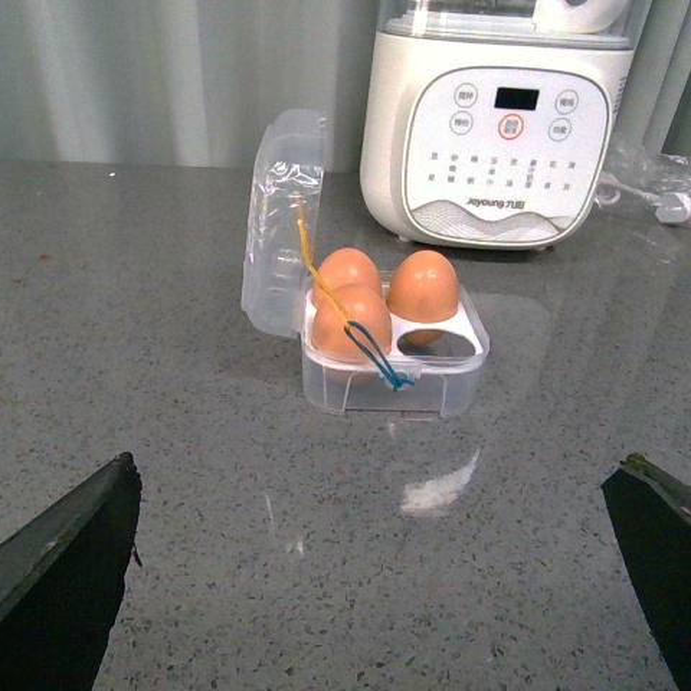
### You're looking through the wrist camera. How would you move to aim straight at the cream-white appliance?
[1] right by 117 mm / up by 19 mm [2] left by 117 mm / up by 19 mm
[1] right by 117 mm / up by 19 mm

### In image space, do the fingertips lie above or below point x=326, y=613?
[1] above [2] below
[1] above

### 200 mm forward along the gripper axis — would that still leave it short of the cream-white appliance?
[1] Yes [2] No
[1] Yes

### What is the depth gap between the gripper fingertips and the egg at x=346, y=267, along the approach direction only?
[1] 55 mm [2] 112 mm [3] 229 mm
[3] 229 mm

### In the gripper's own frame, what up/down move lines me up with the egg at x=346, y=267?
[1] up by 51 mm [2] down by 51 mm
[2] down by 51 mm

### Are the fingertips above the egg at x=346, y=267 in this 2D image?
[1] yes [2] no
[2] no

